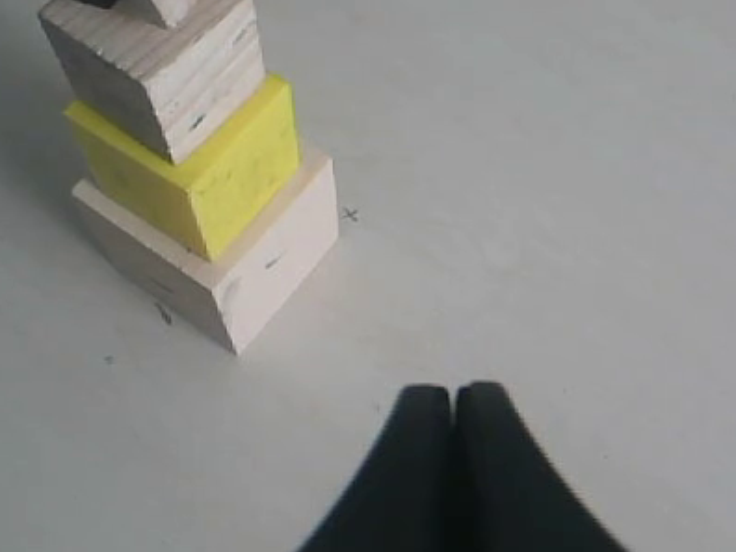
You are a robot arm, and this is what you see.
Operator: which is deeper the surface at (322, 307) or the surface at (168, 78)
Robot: the surface at (322, 307)
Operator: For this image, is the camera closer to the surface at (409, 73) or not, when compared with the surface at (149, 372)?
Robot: no
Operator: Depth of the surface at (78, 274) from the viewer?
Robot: approx. 48.1 cm
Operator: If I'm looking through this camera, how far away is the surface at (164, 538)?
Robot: approx. 42.7 cm
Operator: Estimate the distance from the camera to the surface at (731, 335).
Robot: approx. 45.9 cm
